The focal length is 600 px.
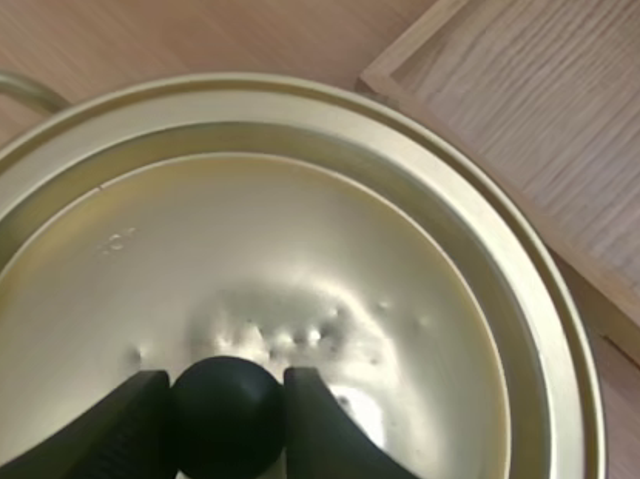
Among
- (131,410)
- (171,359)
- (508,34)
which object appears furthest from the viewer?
(508,34)

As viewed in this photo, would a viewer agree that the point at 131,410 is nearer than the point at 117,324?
Yes

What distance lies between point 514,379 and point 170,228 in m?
0.095

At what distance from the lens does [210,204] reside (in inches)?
6.02

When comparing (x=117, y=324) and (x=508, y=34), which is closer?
(x=117, y=324)

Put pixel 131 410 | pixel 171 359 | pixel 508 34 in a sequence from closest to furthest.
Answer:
pixel 131 410 < pixel 171 359 < pixel 508 34

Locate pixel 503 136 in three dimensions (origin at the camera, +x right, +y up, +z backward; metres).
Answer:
(0.069, 0.039, -0.231)

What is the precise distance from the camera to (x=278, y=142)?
0.156 meters

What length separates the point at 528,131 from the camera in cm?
23.2

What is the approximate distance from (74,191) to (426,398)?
102 millimetres

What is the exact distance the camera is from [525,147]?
231mm

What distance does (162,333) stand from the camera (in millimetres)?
146

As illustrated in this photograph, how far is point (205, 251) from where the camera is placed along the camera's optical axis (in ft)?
0.493

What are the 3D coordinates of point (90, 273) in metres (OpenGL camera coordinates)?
(-0.058, -0.009, -0.149)

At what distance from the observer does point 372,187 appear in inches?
6.17

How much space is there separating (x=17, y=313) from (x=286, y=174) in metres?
0.076

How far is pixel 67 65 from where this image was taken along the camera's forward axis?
23.8 cm

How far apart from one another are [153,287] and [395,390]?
6.5 centimetres

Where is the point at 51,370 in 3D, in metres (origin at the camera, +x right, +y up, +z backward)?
(-0.067, -0.033, -0.145)

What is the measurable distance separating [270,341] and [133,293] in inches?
1.44

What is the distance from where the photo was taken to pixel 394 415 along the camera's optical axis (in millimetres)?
144

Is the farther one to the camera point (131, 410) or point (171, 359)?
point (171, 359)

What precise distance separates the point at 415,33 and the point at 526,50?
4.9 centimetres
